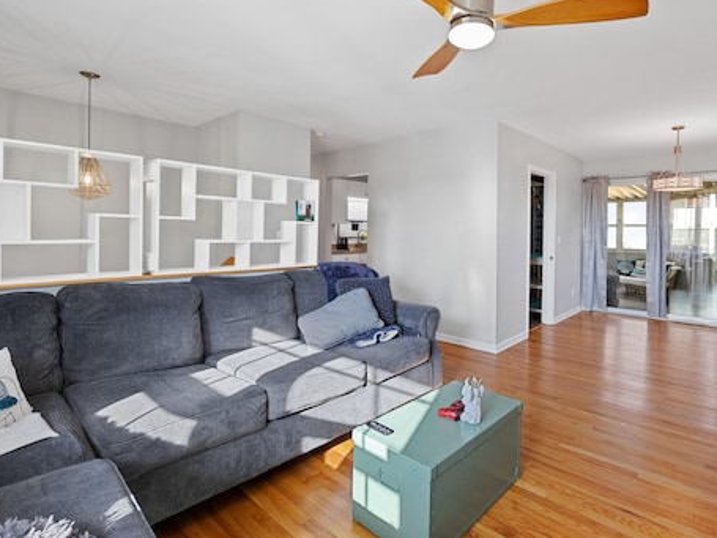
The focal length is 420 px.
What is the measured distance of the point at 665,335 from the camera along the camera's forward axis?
16.0 feet

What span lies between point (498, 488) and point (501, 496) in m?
0.06

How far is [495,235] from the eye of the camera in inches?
167

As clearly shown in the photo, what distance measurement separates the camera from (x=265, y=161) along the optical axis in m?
4.57

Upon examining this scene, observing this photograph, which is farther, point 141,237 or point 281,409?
point 141,237

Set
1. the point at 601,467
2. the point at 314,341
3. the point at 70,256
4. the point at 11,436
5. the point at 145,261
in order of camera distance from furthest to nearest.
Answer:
the point at 70,256 > the point at 145,261 > the point at 314,341 > the point at 601,467 > the point at 11,436

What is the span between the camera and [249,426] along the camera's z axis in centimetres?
214

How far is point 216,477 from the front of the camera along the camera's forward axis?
6.71 ft

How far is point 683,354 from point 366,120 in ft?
13.7

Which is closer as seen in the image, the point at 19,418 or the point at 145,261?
the point at 19,418

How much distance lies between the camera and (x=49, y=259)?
4.52 metres

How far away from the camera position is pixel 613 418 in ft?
9.11

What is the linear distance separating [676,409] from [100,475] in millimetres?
3465

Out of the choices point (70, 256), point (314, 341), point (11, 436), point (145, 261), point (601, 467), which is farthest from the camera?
point (70, 256)

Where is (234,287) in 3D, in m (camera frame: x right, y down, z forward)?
(-0.82, 0.12, 3.00)

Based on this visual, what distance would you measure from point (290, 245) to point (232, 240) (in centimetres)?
52

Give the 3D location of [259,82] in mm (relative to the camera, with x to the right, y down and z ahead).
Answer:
(-776, -1504, 3467)

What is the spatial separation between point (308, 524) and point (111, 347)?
141 cm

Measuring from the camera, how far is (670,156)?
5458mm

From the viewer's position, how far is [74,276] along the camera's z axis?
286 centimetres

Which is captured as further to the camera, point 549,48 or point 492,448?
point 549,48

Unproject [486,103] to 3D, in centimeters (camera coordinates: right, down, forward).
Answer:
(117, -151, 367)

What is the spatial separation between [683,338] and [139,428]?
5.59 metres
